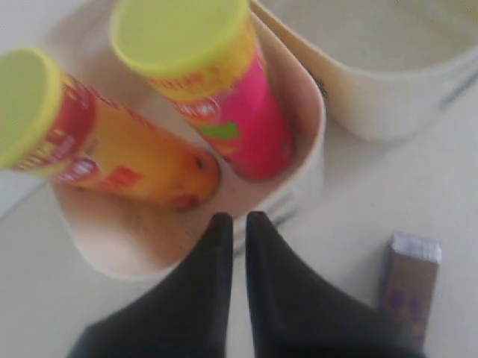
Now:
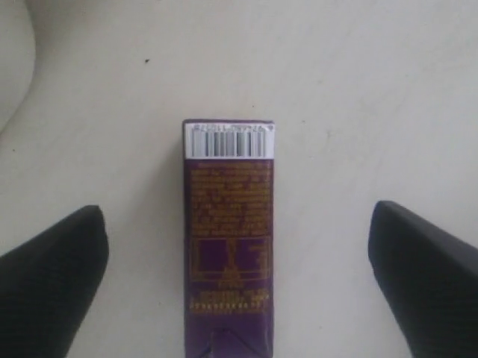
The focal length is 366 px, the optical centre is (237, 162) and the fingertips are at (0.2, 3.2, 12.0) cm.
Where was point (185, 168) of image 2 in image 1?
[390, 253]
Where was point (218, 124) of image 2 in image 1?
[412, 237]
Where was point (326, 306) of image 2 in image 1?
out of view
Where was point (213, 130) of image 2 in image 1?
[409, 240]
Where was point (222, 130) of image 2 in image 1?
[413, 241]
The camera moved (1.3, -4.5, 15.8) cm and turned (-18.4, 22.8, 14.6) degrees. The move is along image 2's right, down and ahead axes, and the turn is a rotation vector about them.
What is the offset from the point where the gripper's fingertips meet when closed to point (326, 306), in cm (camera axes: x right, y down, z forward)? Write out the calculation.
Match in image 1: out of view, so can't triangulate
Depth by eye ≈ 18.4 cm
Right of the camera = (x - centre x) × depth / focal length = (326 - 237) × 18.4 / 366 = 4.5 cm
Down from the camera = (y - centre y) × depth / focal length = (306 - 162) × 18.4 / 366 = 7.2 cm
From the fingertips = (right, down, depth) - fingertips = (4.5, 7.2, 18.4) - (0.2, 3.2, 12.0) = (4.3, 4.0, 6.4) cm
Between the fingers? no
